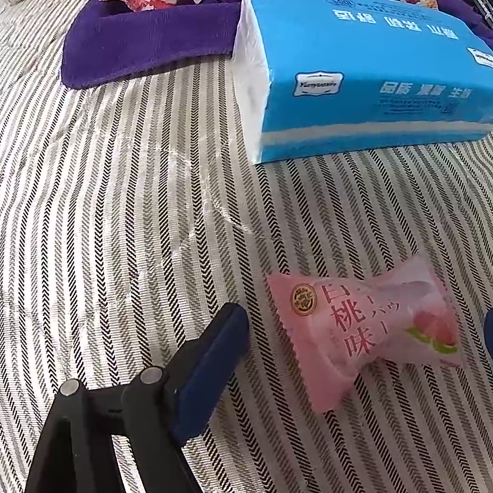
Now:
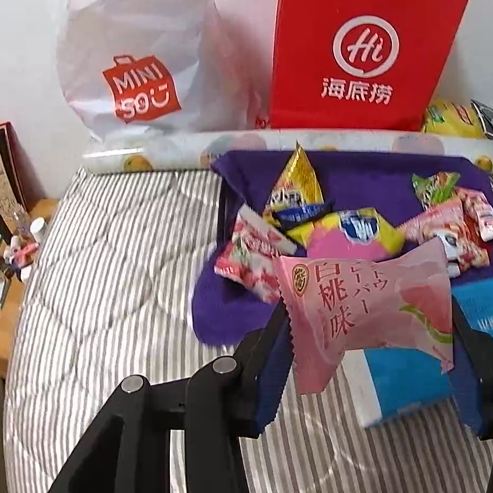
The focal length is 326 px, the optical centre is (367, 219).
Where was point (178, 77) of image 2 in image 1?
out of view
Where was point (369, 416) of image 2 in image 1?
[258, 120]
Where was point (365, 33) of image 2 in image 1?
out of view
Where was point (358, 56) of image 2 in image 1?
out of view
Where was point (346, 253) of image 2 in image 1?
out of view
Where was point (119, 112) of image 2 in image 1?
out of view
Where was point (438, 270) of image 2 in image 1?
moved
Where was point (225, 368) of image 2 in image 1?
on the gripper
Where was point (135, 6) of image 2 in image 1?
out of view
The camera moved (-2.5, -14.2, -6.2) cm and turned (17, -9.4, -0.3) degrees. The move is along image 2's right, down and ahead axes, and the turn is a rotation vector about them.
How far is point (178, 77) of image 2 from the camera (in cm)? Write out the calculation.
Match in image 1: out of view, so can't triangulate
Depth ≈ 30.1 cm
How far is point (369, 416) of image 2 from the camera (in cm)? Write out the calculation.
Match in image 1: (258, 120)
Lens distortion: too large to triangulate
Depth ≈ 20.3 cm
